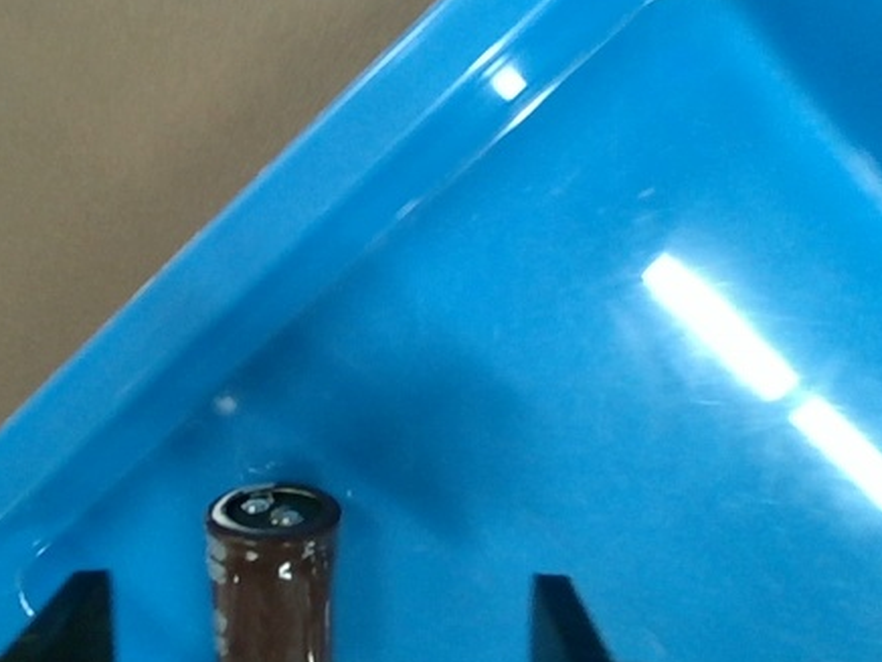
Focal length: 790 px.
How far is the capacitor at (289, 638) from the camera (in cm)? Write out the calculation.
Actual size ≈ 2.5 cm
Opposite edges: (215, 638), (332, 638)
Size in the image = 332 - 215 = 117 px
Distance = focal length * actual size / size in the image = 790 * 2.5 / 117 = 16.9 cm
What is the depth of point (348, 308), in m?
0.174
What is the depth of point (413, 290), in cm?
17.2
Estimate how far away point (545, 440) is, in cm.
17.7
